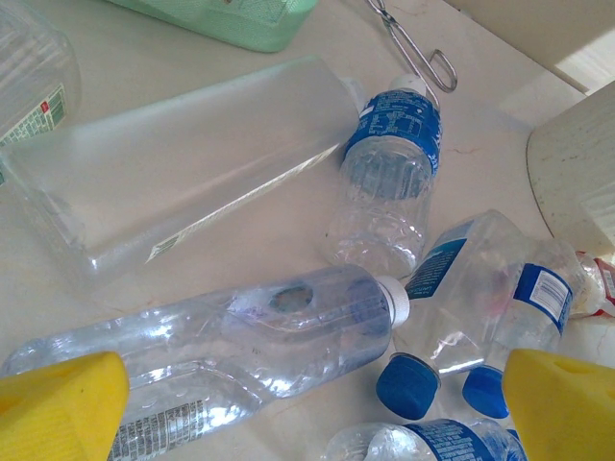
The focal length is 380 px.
<question>How far in the gripper's pointing direction does the long bottle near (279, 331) lie beyond the fingertips?</question>
<answer>roughly 56 mm</answer>
<question>What forward advance puts the fingertips level with the blue caps?</question>
<answer>roughly 78 mm</answer>
<question>Move the jaws to point at the blue caps: how far each way?</question>
<answer>right by 52 mm, down by 92 mm</answer>
<question>lateral offset of the long bottle from the gripper fingers?</question>
<answer>left by 14 mm</answer>
